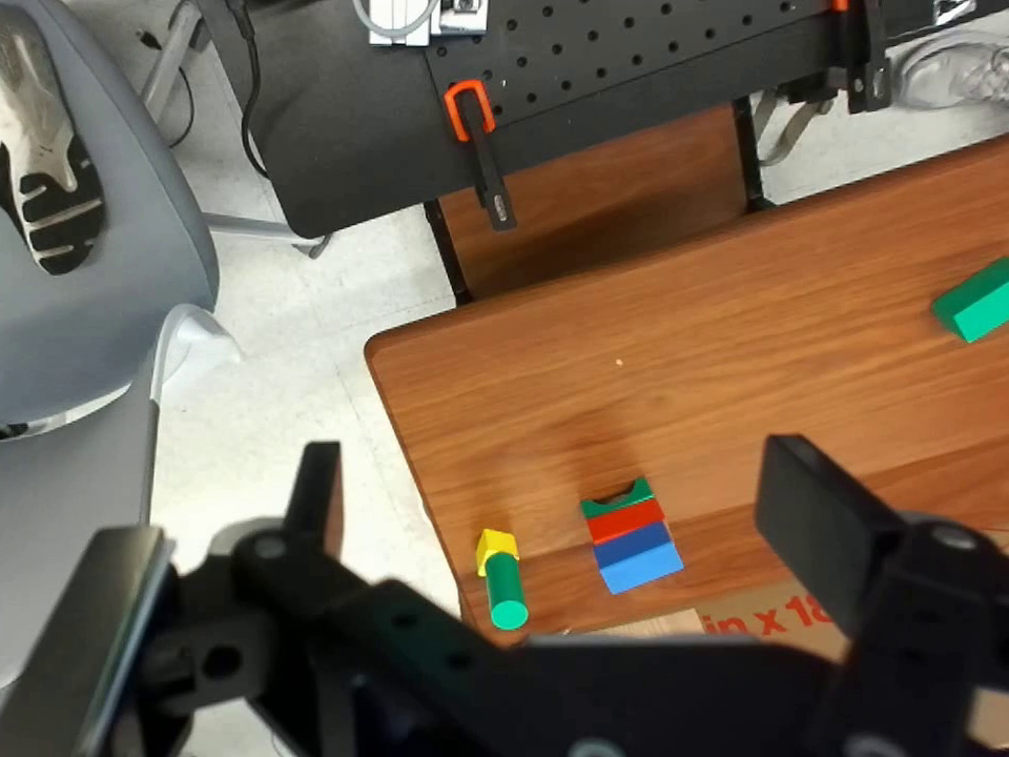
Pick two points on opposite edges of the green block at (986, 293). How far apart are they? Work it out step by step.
Physical size ≈ 4.2 cm
Opposite edges: (975, 274), (1004, 322)
Apparent size = √((1004 - 975)² + (322 - 274)²) = 56 px
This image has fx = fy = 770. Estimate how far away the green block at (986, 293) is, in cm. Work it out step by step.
Depth = focal length × physical size / apparent size = 770 × 4.2 / 56 = 57.8 cm
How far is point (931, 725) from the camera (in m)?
0.072
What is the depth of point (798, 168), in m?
1.445
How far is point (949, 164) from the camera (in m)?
0.568
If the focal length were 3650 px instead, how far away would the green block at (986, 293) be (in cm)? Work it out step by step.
Depth = focal length × physical size / apparent size = 3650 × 4.2 / 56 = 273.8 cm
